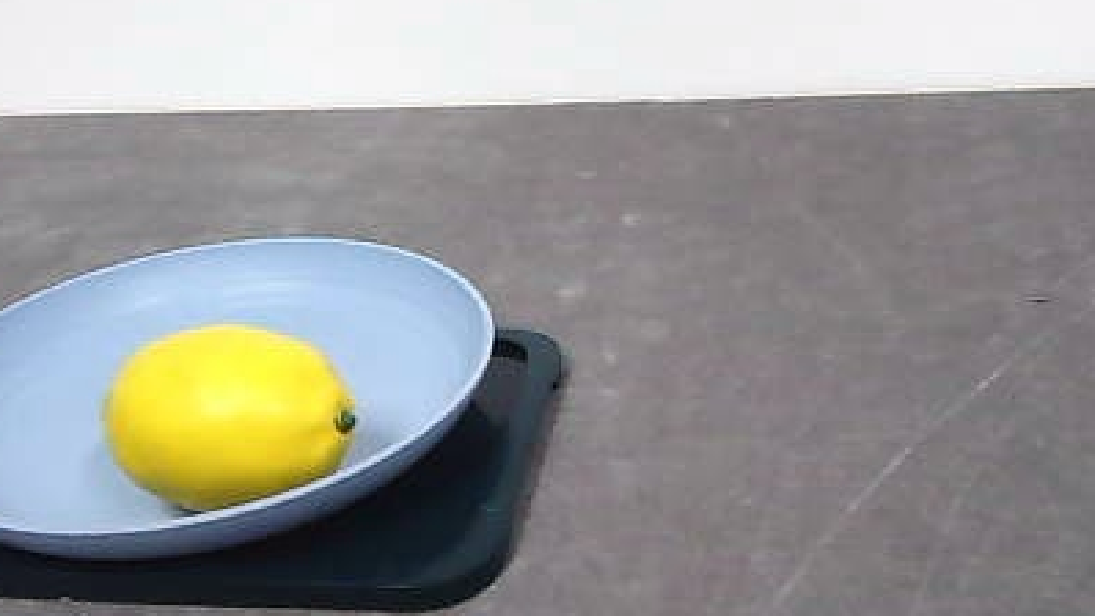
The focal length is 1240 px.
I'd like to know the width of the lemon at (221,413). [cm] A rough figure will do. 7 cm
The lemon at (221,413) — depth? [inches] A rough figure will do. 14 in
